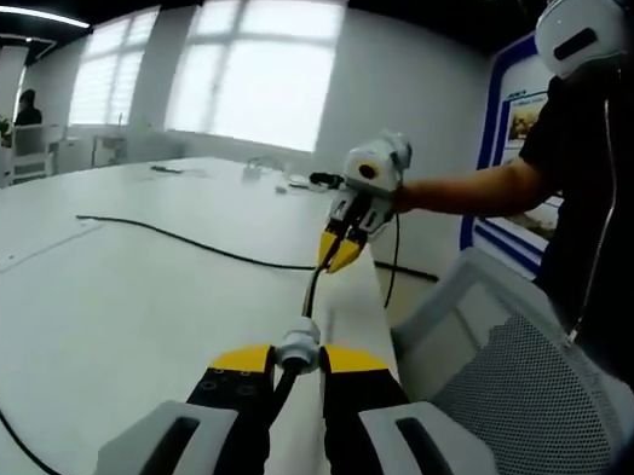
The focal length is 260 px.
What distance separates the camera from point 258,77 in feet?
6.962

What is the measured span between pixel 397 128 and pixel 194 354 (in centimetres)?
233.3

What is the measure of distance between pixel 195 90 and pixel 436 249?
3.053m

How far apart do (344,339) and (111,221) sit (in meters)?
0.520

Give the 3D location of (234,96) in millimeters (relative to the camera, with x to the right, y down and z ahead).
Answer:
(-813, -1430, 2198)

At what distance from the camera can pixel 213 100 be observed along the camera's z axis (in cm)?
222.9

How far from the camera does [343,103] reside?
209.5cm

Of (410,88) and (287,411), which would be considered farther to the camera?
(410,88)

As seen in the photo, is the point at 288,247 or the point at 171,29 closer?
the point at 288,247

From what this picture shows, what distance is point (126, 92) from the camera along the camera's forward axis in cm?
223.3

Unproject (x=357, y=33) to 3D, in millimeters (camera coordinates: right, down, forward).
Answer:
(438, -1946, 1856)

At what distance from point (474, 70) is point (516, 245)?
1.759 m

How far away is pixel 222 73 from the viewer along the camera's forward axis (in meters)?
2.130

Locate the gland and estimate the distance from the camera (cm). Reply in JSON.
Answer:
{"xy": [298, 341], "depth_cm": 11.8}

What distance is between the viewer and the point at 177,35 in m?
1.986

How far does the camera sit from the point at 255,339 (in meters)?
0.276

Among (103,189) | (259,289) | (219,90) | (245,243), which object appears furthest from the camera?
(219,90)

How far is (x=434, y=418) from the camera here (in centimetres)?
5.1
